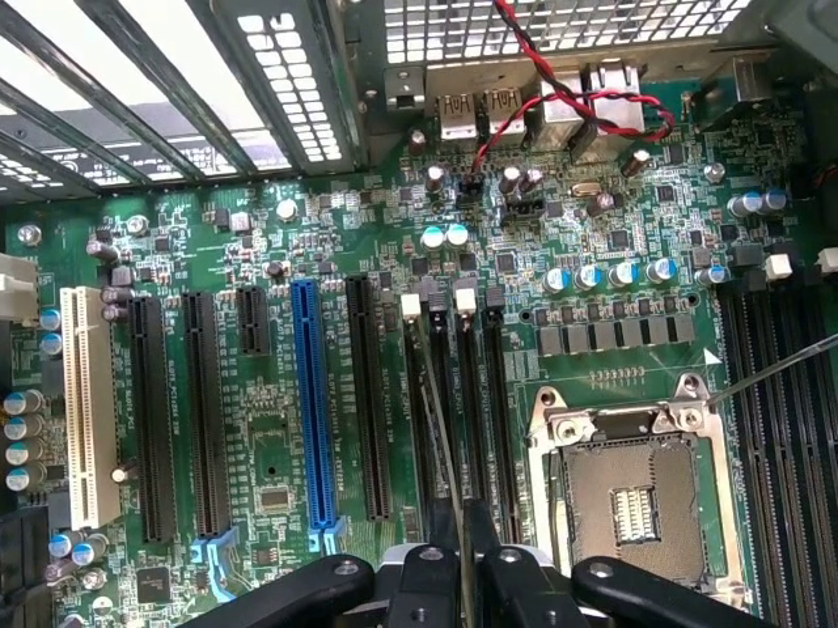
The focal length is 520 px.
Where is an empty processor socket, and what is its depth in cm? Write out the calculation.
Location: (635, 489)
Edges: (571, 517), (695, 508)
Size in the image = sqrt((695 - 571)**2 + (517 - 508)**2) = 124 px
Real size ~ 4.8 cm
Distance = focal length * real size / size in the image = 520 * 4.8 / 124 = 20.1 cm
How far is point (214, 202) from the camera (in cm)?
20.2
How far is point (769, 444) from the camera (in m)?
0.197
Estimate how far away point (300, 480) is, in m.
0.195
